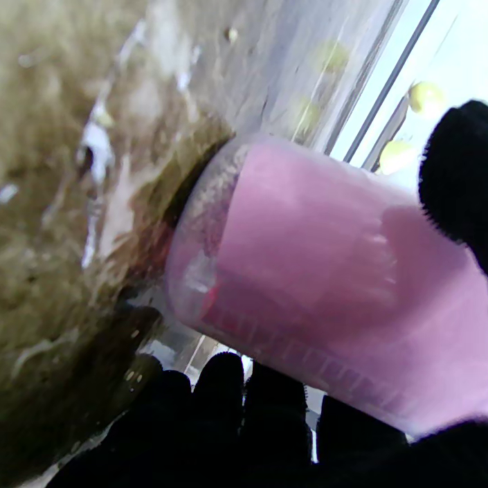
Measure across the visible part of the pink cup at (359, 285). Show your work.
Physical size ≈ 5.4 cm
Edges: (312, 385), (405, 191)
Size in pixels = √((405 − 312)² + (385 − 191)²) = 215 px
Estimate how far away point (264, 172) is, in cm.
9.2
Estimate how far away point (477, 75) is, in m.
0.46
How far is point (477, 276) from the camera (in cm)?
8.3
